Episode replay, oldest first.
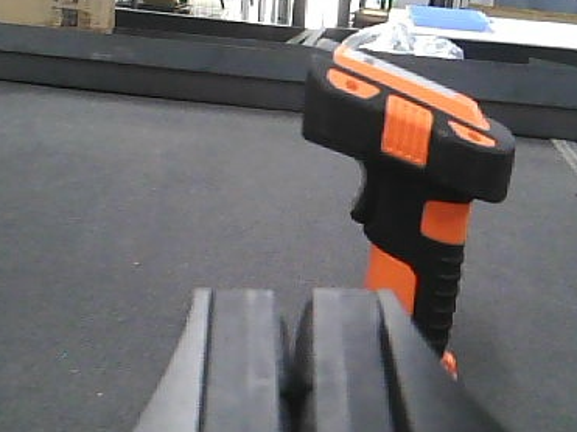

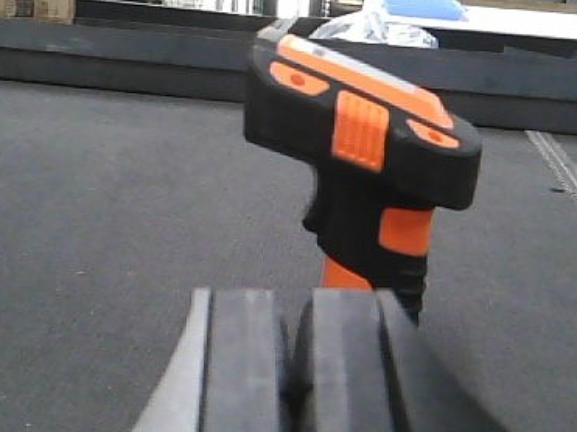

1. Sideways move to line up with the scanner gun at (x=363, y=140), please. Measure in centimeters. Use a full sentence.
The left/right displacement of the scanner gun at (x=363, y=140) relative to the tool tip is 2.8 cm right.
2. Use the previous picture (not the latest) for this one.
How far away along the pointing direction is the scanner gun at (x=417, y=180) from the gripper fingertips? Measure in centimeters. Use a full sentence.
Looking down the gripper's axis, the fingertips are behind the scanner gun at (x=417, y=180) by 21.5 cm.
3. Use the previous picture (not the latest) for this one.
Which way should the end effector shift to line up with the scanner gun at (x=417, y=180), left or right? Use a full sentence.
Measured against the claw, the scanner gun at (x=417, y=180) lies right.
